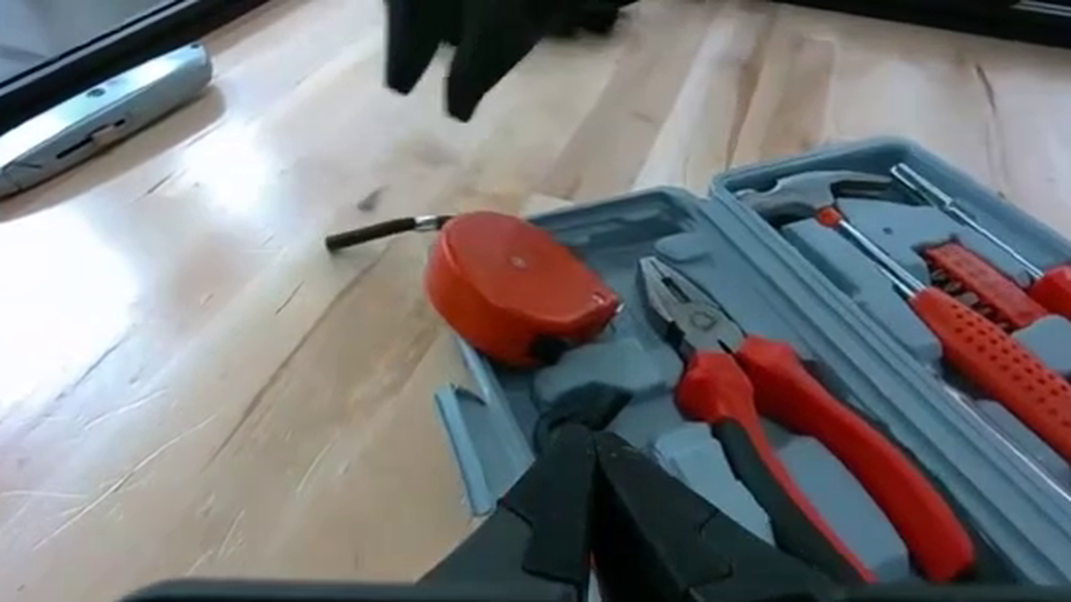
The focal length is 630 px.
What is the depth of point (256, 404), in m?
0.243
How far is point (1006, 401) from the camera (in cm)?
19.7
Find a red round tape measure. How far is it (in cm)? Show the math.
Position in the image: (518, 297)
Edge pixels: (444, 227), (572, 346)
Span in the image = √((572 - 444)² + (346 - 227)²) = 175 px
Actual span ≈ 6.3 cm
Distance from the camera = focal length × actual span / span in the image = 630 × 6.3 / 175 = 22.7 cm
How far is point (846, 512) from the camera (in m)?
0.178
